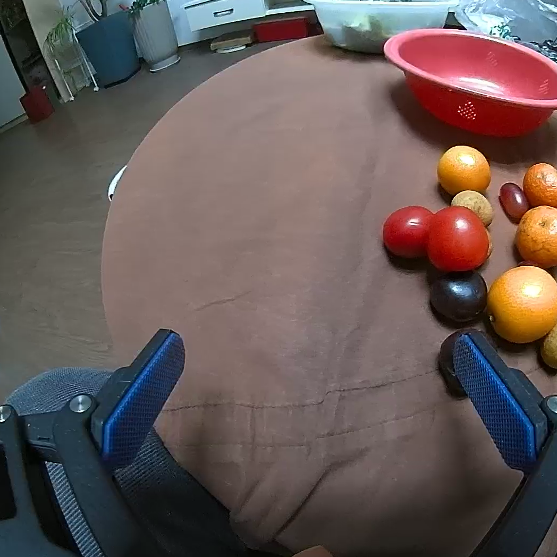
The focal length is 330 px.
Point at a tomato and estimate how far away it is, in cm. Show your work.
Location: (403, 231)
Opposite edges: (401, 256), (410, 206)
Apparent size = sqrt((410 - 401)^2 + (256 - 206)^2) = 51 px
True size: about 2.7 cm
Depth = focal length * true size / apparent size = 330 * 2.7 / 51 = 17.5 cm
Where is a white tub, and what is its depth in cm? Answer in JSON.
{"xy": [356, 20], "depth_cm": 35.1}
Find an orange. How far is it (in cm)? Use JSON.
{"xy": [524, 301], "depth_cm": 12.6}
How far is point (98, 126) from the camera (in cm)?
153.9
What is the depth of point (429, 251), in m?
0.152
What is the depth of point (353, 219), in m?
0.209
